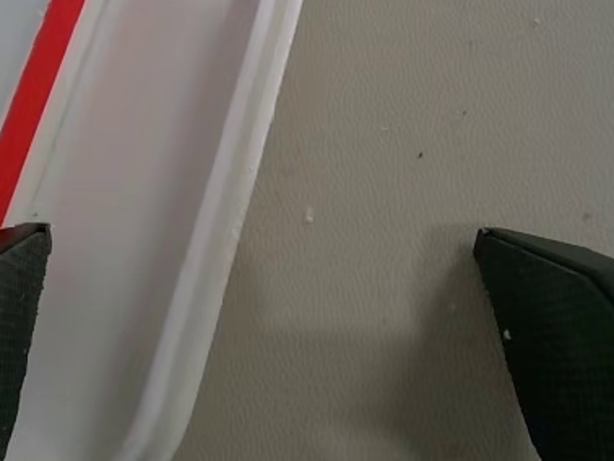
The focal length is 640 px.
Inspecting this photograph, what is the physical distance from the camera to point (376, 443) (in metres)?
0.098

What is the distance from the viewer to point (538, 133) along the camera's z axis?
0.366ft

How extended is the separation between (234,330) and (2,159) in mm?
51

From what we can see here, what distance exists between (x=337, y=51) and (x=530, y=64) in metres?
0.033

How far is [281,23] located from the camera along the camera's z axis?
11.3cm

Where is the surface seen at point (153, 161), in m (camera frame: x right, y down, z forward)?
(-0.027, -0.012, 0.109)

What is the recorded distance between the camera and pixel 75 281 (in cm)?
10.3

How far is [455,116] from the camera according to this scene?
0.369 feet

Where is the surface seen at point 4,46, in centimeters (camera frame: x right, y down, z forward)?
(-5.8, -3.6, 11.6)

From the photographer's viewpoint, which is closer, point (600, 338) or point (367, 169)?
point (600, 338)

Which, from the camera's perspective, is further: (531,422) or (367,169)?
(367,169)

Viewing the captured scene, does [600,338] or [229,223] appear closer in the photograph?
[600,338]

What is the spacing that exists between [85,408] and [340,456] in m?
0.039

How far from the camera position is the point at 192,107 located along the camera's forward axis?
11.1 cm

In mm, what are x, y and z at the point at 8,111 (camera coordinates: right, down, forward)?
(-55, -22, 111)

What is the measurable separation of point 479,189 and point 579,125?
0.020 metres

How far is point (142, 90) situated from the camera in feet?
0.370

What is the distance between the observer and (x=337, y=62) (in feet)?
0.374

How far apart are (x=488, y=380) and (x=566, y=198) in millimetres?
32

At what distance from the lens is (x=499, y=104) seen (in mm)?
113
